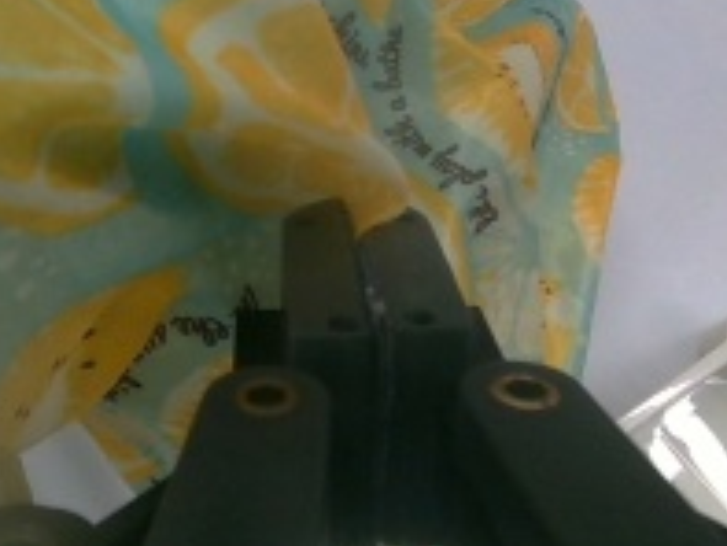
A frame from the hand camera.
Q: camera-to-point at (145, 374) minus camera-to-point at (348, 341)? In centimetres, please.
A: 4.1
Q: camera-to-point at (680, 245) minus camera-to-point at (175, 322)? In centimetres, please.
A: 17.2
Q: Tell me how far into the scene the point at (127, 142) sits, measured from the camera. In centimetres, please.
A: 8.5
